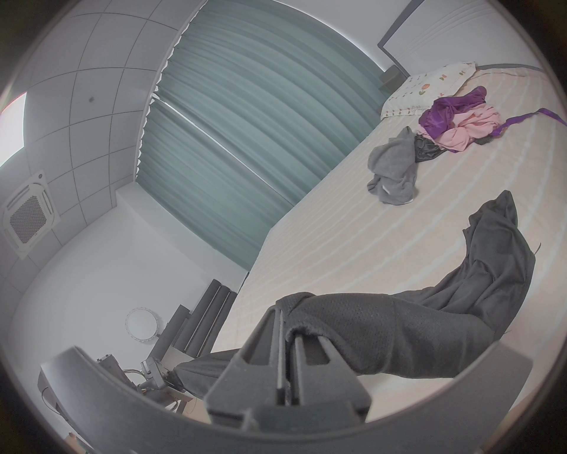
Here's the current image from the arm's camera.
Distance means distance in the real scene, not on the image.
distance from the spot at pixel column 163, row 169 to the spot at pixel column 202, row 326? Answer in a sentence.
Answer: The spot at pixel column 163, row 169 and the spot at pixel column 202, row 326 are 2.39 m apart.
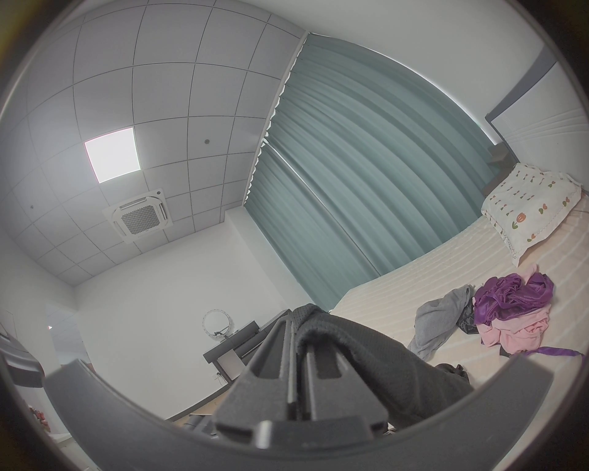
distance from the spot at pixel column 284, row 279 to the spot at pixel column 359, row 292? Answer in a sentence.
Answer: The spot at pixel column 284, row 279 and the spot at pixel column 359, row 292 are 1.77 m apart.
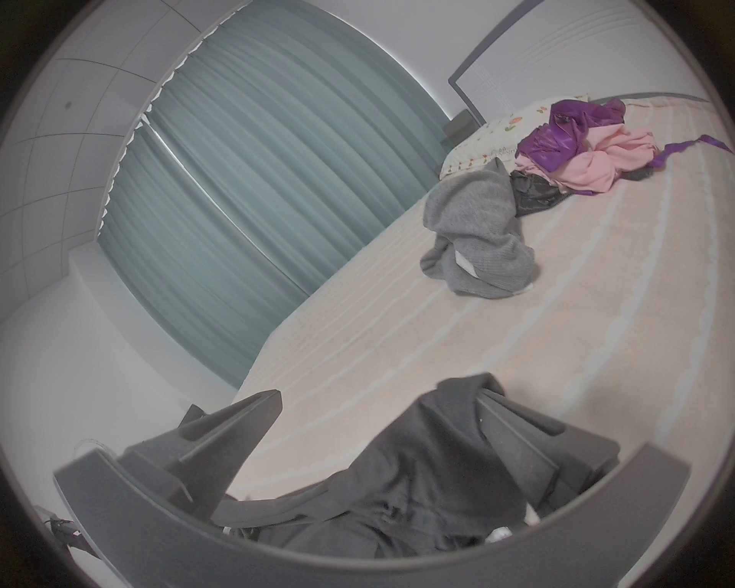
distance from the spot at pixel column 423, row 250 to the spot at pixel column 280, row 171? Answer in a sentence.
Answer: The spot at pixel column 423, row 250 and the spot at pixel column 280, row 171 are 1.26 m apart.
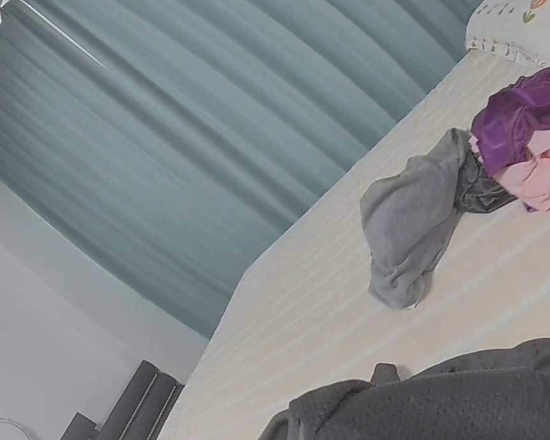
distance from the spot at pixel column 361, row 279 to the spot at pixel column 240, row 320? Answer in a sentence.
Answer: The spot at pixel column 361, row 279 and the spot at pixel column 240, row 320 are 0.70 m apart.
